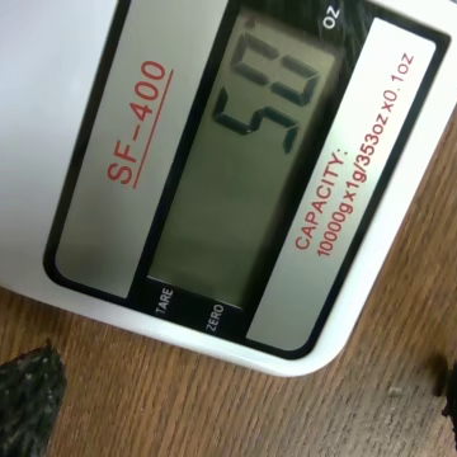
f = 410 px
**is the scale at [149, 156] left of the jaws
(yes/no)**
Yes.

